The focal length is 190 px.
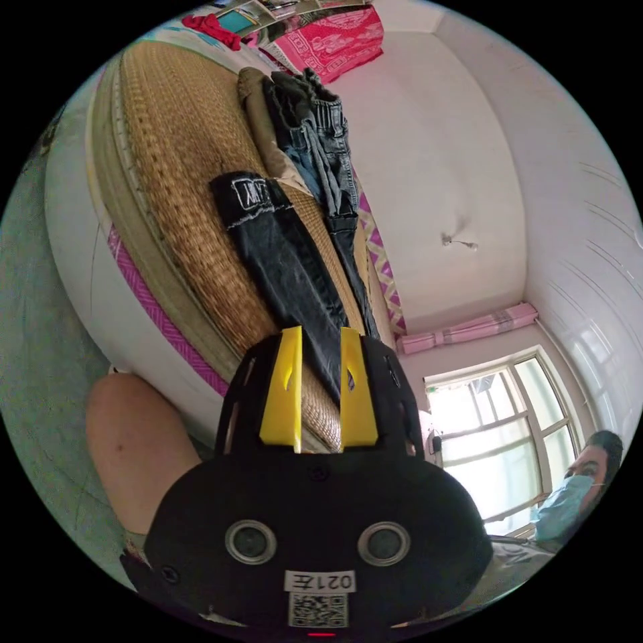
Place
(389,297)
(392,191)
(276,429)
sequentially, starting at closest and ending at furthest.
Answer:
(276,429), (392,191), (389,297)

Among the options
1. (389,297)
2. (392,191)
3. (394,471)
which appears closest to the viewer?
(394,471)

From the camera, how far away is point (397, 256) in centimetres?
211.1

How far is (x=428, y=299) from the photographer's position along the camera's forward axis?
240.4 centimetres

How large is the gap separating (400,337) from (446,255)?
4.521 ft

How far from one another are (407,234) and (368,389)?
2.341 metres

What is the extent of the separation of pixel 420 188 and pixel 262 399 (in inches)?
92.64

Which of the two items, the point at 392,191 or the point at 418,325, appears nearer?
the point at 392,191

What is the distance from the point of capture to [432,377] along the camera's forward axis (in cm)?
220.1

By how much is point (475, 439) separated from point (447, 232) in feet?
7.892

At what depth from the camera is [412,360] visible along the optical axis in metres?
2.501

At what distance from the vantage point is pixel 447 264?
2031 mm

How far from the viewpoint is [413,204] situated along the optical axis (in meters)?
1.680

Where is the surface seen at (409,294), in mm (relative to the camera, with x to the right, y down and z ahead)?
(1181, -439, 2410)

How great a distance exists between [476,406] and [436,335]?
113.0cm

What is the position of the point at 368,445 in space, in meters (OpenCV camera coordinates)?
(0.016, 0.043, 0.060)

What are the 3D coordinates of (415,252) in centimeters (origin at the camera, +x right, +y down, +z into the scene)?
(112.1, -90.0, 203.3)

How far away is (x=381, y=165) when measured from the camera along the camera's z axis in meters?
1.479

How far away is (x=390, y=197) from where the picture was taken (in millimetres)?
1689

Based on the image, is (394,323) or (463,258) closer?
(463,258)

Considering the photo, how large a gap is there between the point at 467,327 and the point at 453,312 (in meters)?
0.307

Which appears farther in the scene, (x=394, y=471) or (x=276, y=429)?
(x=276, y=429)

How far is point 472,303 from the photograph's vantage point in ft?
7.428
